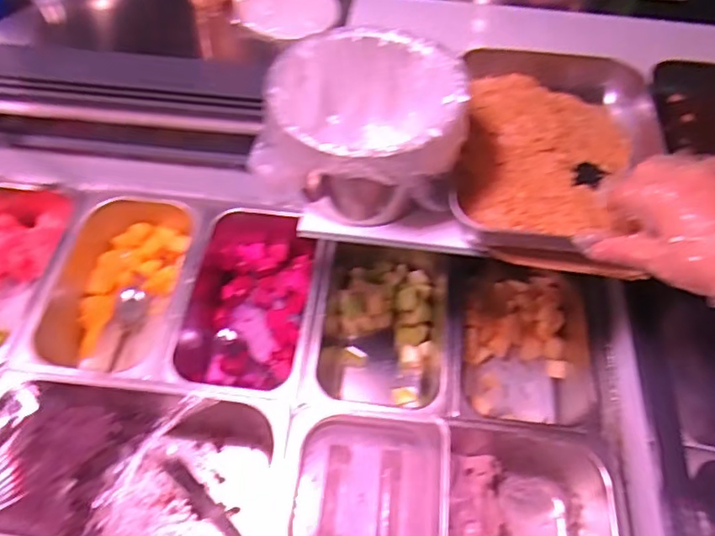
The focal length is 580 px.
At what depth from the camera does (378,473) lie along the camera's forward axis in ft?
1.897

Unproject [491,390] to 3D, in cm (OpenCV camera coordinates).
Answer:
(16.5, 15.1, 71.0)

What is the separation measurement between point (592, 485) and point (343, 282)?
1.259 feet

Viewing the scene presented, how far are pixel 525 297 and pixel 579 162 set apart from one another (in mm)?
209

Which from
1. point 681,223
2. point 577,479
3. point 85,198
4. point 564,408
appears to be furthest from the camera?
point 85,198

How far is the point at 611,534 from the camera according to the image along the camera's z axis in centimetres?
55.0

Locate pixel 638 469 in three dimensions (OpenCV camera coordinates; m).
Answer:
(0.274, 0.197, 0.564)

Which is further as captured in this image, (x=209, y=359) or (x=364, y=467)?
(x=209, y=359)

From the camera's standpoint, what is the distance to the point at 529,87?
24.61 inches

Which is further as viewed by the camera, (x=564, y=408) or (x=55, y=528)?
(x=564, y=408)

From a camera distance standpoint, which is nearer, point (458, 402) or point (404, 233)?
point (404, 233)

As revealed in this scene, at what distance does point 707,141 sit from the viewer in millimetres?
572

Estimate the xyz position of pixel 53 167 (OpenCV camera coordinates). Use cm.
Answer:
(-45.4, -15.0, 86.1)

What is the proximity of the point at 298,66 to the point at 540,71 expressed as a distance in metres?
0.285

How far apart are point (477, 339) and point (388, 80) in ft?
1.103

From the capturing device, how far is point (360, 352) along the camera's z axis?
0.752 metres

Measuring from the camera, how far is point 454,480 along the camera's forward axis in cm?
62.3

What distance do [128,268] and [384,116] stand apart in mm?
434

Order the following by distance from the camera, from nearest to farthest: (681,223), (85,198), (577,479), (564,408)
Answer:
(681,223)
(577,479)
(564,408)
(85,198)

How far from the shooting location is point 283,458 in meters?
0.590

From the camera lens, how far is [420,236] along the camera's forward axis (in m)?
0.548

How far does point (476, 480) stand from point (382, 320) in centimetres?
24.1

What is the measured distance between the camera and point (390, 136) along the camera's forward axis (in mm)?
583
